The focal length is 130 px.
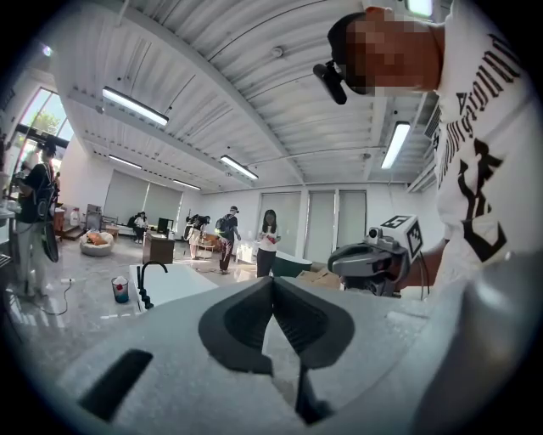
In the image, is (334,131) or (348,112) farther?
(334,131)

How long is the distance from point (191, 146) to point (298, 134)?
8.162 ft

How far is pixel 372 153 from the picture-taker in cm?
183.7

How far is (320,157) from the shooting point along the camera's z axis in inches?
105.94

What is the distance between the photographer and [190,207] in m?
5.07

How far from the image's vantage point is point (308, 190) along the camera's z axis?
12.913 ft

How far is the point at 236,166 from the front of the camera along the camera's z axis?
9.450 ft

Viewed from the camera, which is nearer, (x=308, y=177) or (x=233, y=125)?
(x=233, y=125)

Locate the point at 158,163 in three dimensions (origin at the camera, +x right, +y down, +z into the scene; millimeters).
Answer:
(-3918, -1787, 3381)

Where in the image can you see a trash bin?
(120, 288)

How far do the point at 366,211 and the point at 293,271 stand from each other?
8.366 ft

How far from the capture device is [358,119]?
1.44m

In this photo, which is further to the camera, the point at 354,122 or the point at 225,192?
the point at 225,192

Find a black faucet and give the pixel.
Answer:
(141,283)

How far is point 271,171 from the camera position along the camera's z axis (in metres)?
3.67

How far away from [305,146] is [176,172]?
4.75 meters

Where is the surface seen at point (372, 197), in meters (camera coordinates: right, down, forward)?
(2.782, -0.492, 2.990)

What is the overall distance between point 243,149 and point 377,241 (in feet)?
9.99

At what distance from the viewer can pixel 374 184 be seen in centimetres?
299.6
